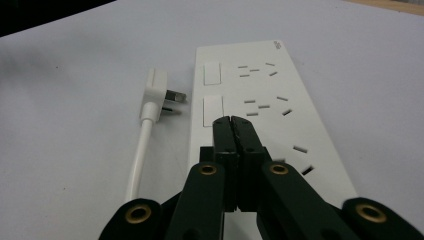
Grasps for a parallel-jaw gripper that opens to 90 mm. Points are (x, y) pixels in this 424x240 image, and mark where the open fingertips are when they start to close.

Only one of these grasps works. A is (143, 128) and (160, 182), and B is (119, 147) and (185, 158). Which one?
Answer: B

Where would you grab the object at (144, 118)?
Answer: [[125, 135], [174, 136]]

